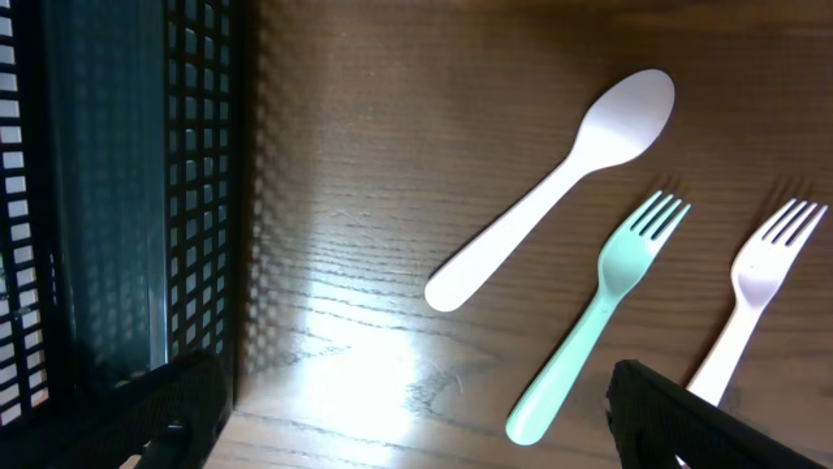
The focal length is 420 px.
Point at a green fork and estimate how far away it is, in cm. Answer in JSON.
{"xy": [638, 240], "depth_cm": 21.4}
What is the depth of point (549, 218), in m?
0.218
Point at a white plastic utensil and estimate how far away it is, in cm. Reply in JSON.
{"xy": [768, 254], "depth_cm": 21.1}
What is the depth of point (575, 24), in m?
0.196
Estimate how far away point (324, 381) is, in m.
0.251
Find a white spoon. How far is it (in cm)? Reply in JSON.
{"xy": [626, 117], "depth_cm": 20.1}
